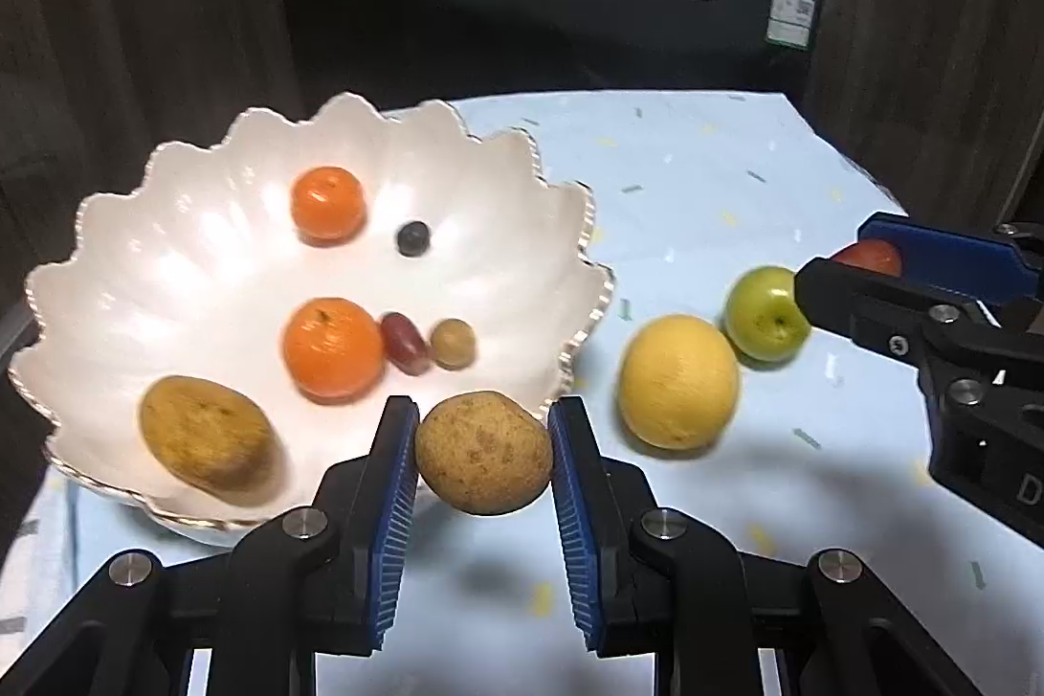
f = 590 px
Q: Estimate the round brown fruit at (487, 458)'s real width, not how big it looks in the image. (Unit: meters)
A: 0.026 meters
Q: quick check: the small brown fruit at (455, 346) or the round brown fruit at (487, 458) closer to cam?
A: the round brown fruit
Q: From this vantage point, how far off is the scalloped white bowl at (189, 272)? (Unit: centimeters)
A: 31.5 centimeters
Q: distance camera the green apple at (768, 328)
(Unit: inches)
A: 10.1 inches
